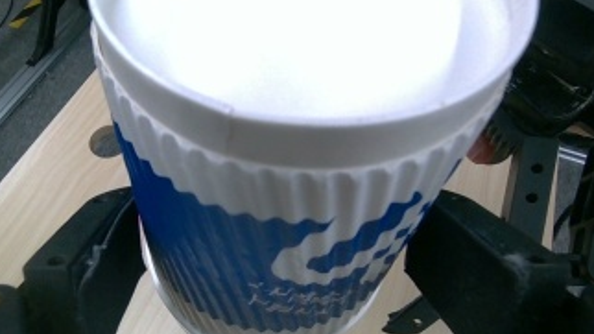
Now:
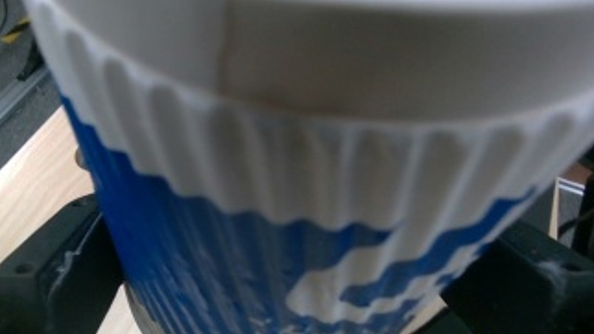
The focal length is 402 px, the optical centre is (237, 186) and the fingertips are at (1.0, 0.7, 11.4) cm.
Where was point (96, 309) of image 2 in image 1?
[119, 300]
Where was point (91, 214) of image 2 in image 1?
[113, 211]
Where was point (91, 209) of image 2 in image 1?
[112, 205]
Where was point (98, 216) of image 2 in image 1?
[120, 212]
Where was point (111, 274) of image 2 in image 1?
[131, 268]
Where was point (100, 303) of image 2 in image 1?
[122, 295]
